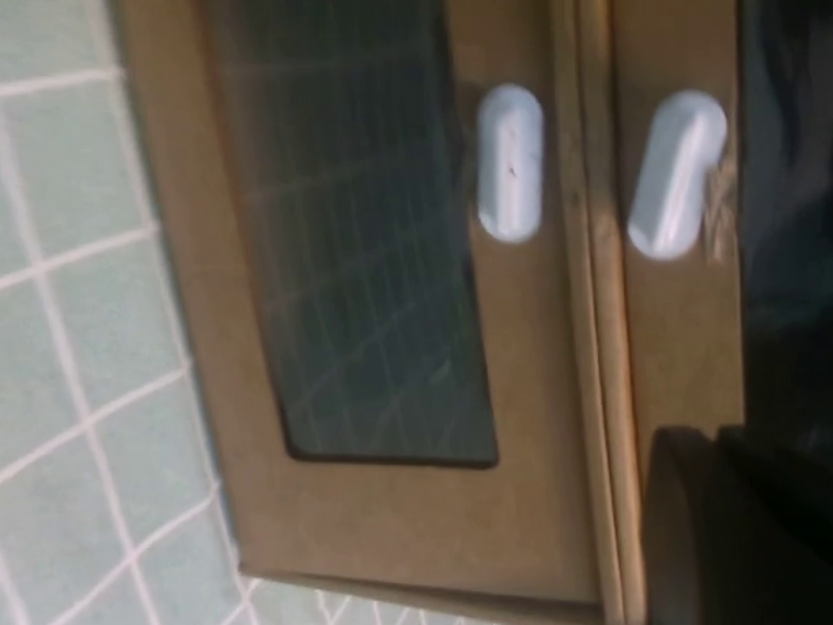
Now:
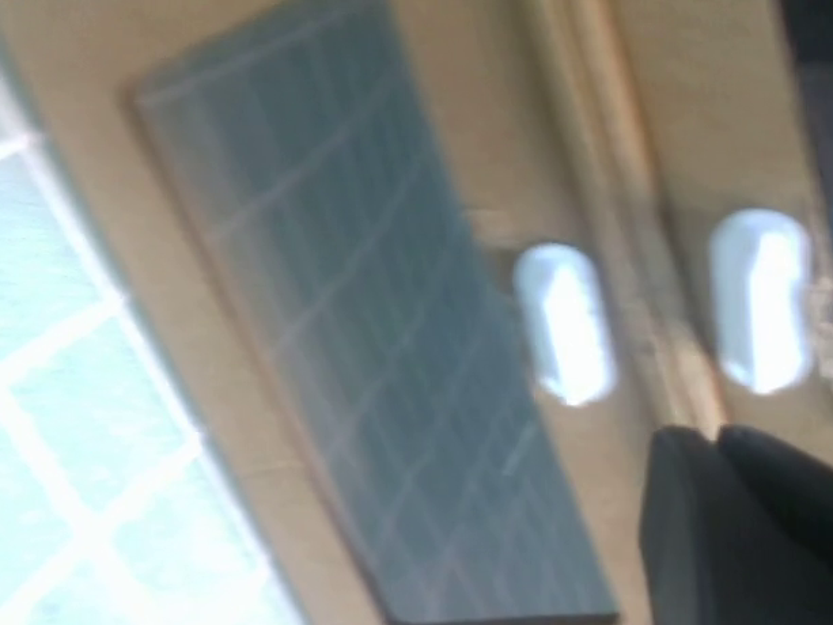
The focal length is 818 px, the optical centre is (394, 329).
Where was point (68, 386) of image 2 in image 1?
[51, 129]
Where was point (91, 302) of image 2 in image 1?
[89, 65]
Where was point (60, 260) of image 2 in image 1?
[71, 15]
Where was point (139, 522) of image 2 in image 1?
[85, 277]
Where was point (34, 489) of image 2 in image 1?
[0, 205]
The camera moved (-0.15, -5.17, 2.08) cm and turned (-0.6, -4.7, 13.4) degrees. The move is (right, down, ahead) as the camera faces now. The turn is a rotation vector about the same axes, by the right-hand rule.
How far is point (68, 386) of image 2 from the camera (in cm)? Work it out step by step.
Same point in image 1: (51, 129)
Lens distortion: small
With the camera's turn undone = (51, 129) rotated by (0.6, 4.7, -13.4) degrees = (90, 201)
Shift in y = 201 - 386 = -185 px
Pixels from centre = 201 - 329 = -128 px
Depth = (focal length * move down - pixels from centre * move ahead) / shift = (818 * (-5.17) - (-128) * 2.08) / (-185) = (-4229.06 - (-266.24)) / (-185) = -3962.82 / (-185) = 21.4 cm
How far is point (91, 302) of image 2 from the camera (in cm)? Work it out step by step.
Same point in image 1: (89, 65)
Lens distortion: small
With the camera's turn undone = (89, 65) rotated by (0.6, 4.7, -13.4) degrees = (110, 132)
Shift in y = 132 - 302 = -170 px
Pixels from centre = 132 - 329 = -197 px
Depth = (focal length * move down - pixels from centre * move ahead) / shift = (818 * (-5.17) - (-197) * 2.08) / (-170) = (-4229.06 - (-409.76)) / (-170) = -3819.3 / (-170) = 22.5 cm
